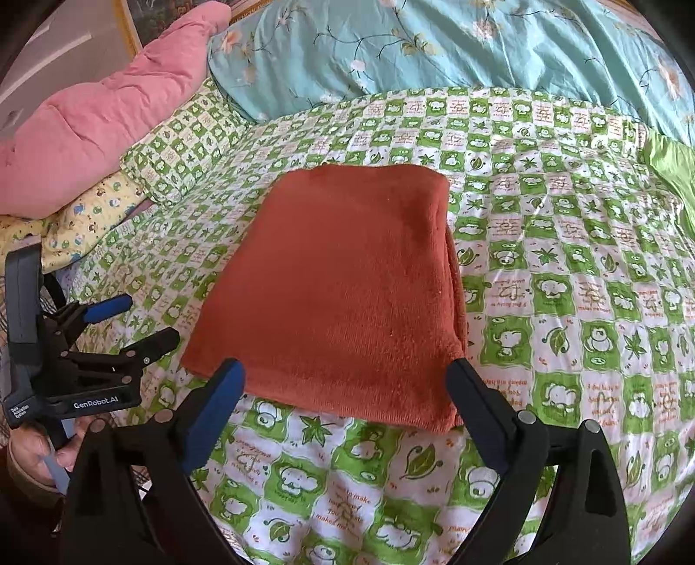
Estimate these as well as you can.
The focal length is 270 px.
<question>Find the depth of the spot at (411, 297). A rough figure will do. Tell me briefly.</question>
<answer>The depth at the spot at (411, 297) is 18 centimeters.</answer>
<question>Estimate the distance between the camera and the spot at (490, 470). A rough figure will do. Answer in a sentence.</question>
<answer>The camera sees the spot at (490, 470) at a depth of 11 centimeters.</answer>
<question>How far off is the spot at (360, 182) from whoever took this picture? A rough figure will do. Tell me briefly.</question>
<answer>The depth at the spot at (360, 182) is 30 centimeters.</answer>
